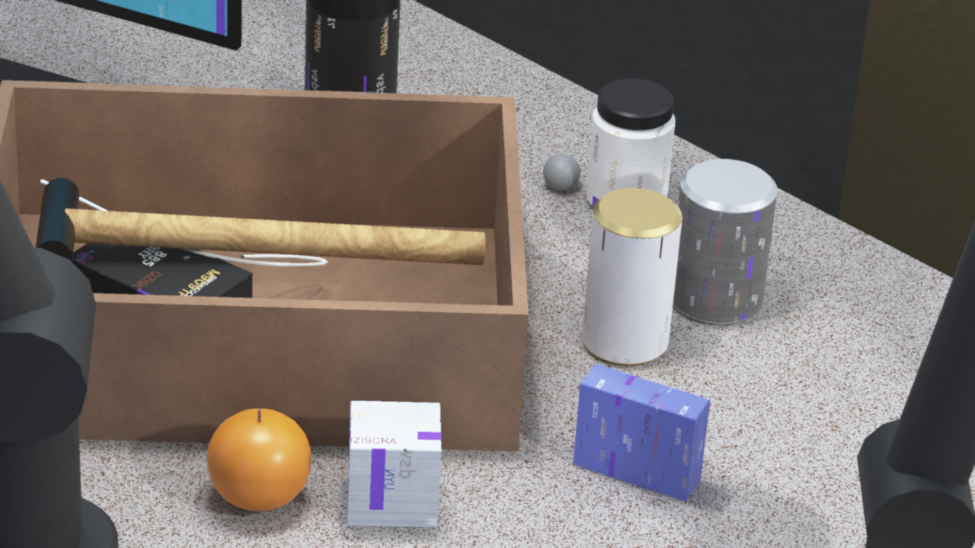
distance from camera to the spot at pixel (19, 523)?
5.9 feet
Along the viewing direction, how far away is the box at (640, 431)?
6.4 feet
Is the jar at (631, 138) nearer to the point the photo was taken from than the spot at pixel (483, 30)?
yes
